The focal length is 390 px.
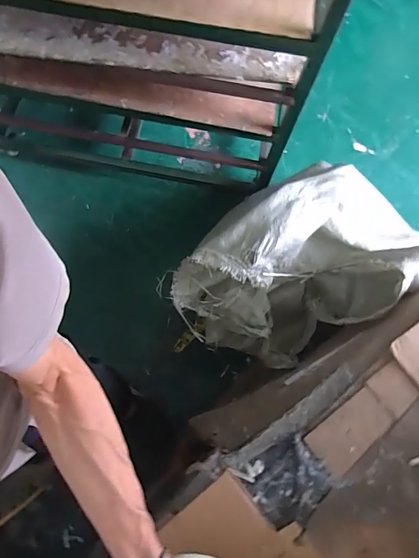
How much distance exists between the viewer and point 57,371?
0.384 meters

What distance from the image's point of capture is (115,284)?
1.537m

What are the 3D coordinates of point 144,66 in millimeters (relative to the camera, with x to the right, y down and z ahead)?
(-198, -637, 1124)

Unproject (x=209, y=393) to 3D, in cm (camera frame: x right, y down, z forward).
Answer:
(-0.8, 41.9, 144.1)

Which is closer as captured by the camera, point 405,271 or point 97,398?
point 97,398

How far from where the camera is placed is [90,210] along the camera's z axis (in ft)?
5.508

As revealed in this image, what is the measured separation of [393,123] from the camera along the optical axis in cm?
208.5

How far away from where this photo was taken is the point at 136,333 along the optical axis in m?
1.506

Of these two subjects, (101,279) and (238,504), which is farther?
(101,279)

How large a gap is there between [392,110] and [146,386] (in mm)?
1871

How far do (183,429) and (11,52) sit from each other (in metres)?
1.344

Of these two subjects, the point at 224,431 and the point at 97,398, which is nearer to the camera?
the point at 97,398

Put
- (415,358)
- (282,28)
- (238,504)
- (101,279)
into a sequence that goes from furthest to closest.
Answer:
1. (101,279)
2. (282,28)
3. (415,358)
4. (238,504)

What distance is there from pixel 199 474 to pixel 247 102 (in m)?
1.138

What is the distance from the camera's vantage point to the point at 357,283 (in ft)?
3.504

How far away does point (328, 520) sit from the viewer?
2.276ft

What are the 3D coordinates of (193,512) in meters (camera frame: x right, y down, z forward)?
(-0.032, 0.404, 0.683)

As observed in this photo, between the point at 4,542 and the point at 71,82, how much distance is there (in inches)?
60.14

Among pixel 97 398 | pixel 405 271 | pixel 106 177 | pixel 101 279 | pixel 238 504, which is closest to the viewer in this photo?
pixel 97 398

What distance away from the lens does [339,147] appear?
1.953 metres

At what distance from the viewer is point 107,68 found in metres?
1.190

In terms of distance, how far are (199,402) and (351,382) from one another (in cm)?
74.5

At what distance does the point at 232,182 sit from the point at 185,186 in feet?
0.707
